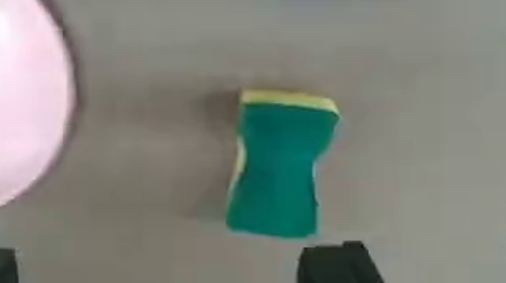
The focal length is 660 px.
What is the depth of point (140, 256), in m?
0.502
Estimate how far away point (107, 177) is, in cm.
48.7
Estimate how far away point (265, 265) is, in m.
0.508
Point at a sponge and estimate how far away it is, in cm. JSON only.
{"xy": [287, 127], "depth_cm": 44.4}
